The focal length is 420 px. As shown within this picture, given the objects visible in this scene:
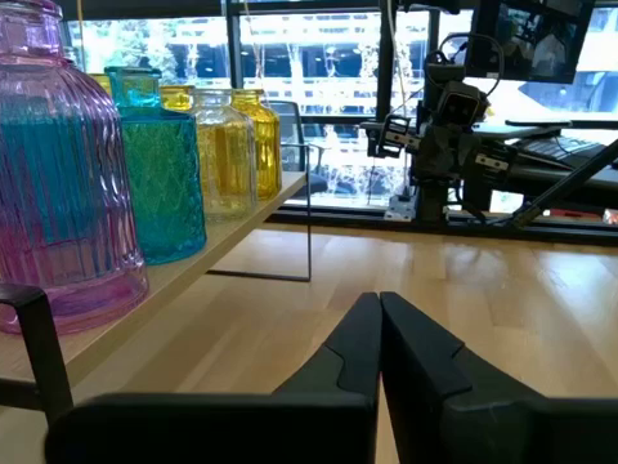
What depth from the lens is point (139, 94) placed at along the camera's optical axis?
0.941ft

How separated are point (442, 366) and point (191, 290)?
19.82 inches

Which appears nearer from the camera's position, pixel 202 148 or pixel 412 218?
pixel 202 148

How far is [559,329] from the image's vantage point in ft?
1.399

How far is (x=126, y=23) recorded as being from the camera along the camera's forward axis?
1796mm

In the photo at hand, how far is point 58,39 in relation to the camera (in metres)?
0.225

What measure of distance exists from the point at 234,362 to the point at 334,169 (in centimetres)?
157.6

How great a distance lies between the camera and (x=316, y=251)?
653 millimetres

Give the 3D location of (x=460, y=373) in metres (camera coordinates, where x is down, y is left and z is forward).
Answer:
(0.022, -0.023, 0.062)

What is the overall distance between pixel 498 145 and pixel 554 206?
0.232 m

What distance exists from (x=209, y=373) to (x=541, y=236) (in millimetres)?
585

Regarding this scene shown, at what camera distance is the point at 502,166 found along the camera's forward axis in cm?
56.4

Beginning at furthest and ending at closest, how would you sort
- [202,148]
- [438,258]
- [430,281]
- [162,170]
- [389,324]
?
[438,258], [430,281], [202,148], [162,170], [389,324]

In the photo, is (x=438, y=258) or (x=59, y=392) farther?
(x=438, y=258)

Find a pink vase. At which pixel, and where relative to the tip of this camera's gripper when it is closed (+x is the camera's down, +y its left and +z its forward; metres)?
(35, 160), offset (-0.054, 0.146, 0.096)

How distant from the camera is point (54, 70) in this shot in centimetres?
21.5

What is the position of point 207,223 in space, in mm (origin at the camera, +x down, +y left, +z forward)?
(-7, 84, 354)

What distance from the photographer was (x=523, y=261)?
1.977 feet
